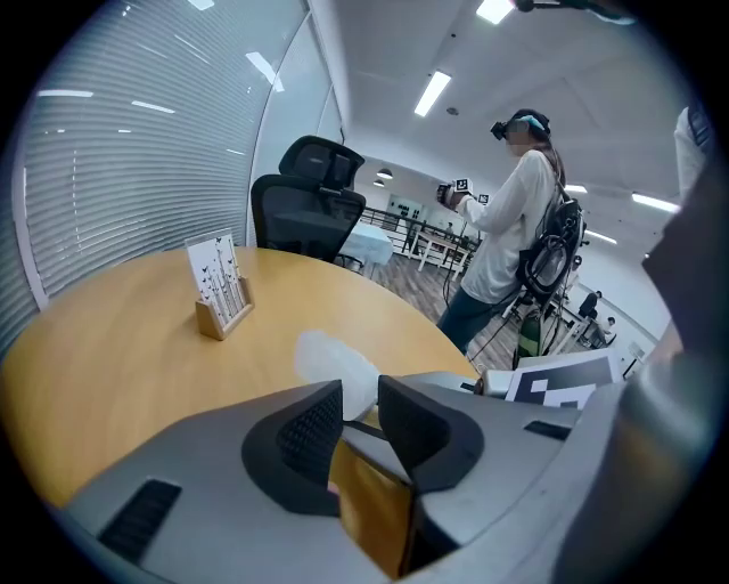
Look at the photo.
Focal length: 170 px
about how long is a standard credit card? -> about 8.6 cm
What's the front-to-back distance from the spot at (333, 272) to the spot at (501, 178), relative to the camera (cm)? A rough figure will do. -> About 255 centimetres.
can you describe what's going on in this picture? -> a gripper is over a round wooden table near a whitish translucent object, with a person wearing headgear and a backpack standing nearby in a bright, open room.
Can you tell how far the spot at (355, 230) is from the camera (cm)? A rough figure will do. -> About 144 centimetres from the camera.
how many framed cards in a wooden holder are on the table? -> just one
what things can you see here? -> a round wooden table, a card in a wooden stand, a black mesh chair, a whitish translucent object, a person with a backpack, window blinds and a gripper
